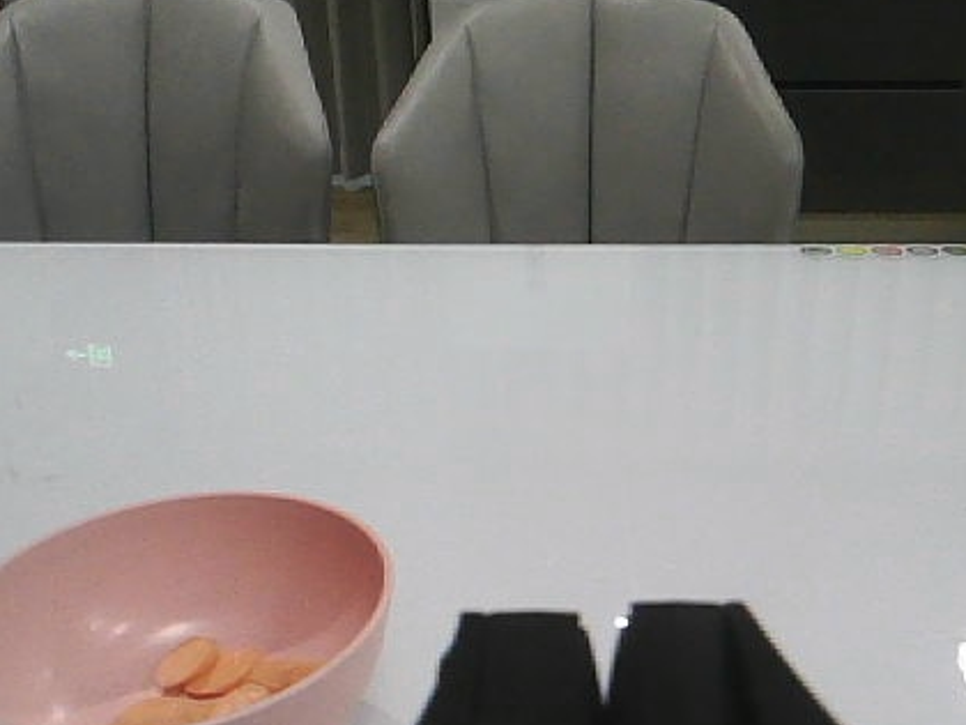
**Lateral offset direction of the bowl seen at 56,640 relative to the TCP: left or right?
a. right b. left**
b

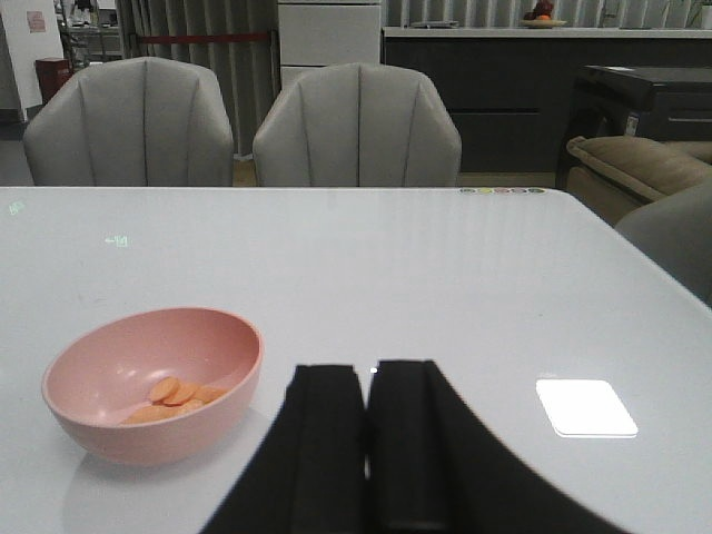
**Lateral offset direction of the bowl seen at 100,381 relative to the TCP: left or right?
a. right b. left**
b

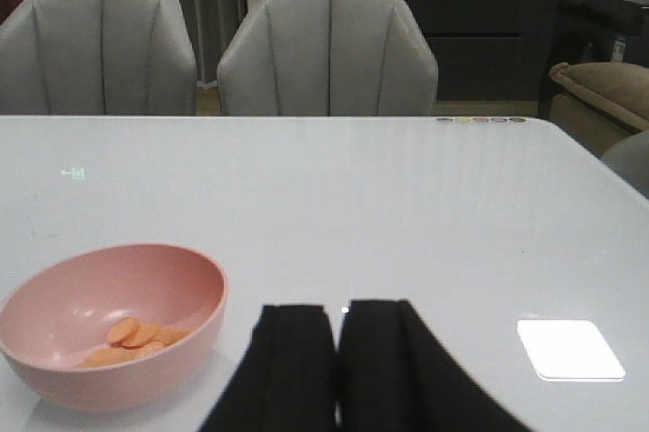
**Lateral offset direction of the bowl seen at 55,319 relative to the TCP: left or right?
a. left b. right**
a

